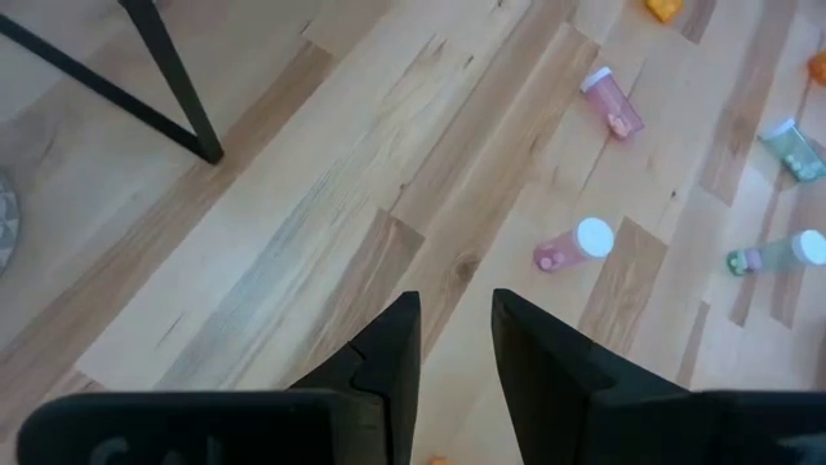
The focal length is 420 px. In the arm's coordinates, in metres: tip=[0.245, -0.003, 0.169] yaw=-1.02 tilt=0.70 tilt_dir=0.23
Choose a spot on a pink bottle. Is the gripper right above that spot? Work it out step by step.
Pink bottle: pixel (600, 89)
Spot straight below the gripper: (364, 345)
Offset right in the image ≈ 0.195 m
Offset up in the image ≈ 0.217 m
Image right, in the arm's axes = (cos(yaw), sin(yaw)) = (cos(-1.02), sin(-1.02)) = (0.523, -0.852)
Image up, in the arm's axes = (-sin(yaw), cos(yaw)) = (0.852, 0.523)
Move = offset right × image right + offset up × image up = 0.195 × (0.523, -0.852) + 0.217 × (0.852, 0.523) = (0.287, -0.053) m
New position = tip + move = (0.245, -0.003) + (0.287, -0.053) = (0.532, -0.056) m
Distance to move = √(0.287² + (-0.053)²) = 0.292 m
Lined up (within 0.02 m)? 0.292 ≥ 0.02, so no
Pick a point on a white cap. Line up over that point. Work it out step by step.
White cap: pixel (591, 233)
Spot straight below the gripper: (364, 345)
Offset right in the image ≈ 0.133 m
Offset up in the image ≈ 0.067 m
Image right, in the arm's axes = (cos(yaw), sin(yaw)) = (cos(-1.02), sin(-1.02)) = (0.523, -0.852)
Image up, in the arm's axes = (-sin(yaw), cos(yaw)) = (0.852, 0.523)
Move = offset right × image right + offset up × image up = 0.133 × (0.523, -0.852) + 0.067 × (0.852, 0.523) = (0.127, -0.078) m
New position = tip + move = (0.245, -0.003) + (0.127, -0.078) = (0.372, -0.081) m
Distance to move = √(0.127² + (-0.078)²) = 0.149 m
Lined up before the move (within 0.02 m)? 0.149 ≥ 0.02, so no
